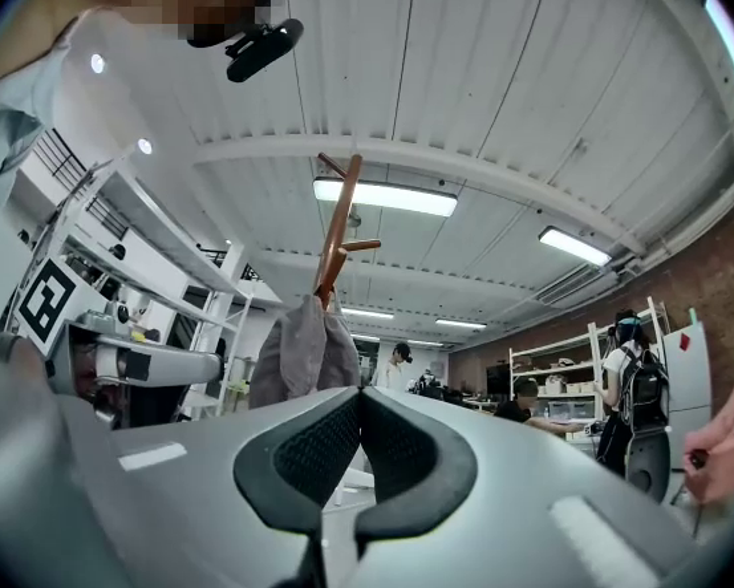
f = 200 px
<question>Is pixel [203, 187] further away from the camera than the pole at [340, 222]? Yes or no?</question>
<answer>yes</answer>
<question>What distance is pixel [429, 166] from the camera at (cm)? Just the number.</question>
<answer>142</answer>
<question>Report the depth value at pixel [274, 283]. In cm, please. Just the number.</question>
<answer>454</answer>
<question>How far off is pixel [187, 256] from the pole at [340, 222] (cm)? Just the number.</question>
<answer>195</answer>
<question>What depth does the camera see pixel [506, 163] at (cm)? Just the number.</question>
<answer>139</answer>
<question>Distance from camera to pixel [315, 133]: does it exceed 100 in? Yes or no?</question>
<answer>no</answer>
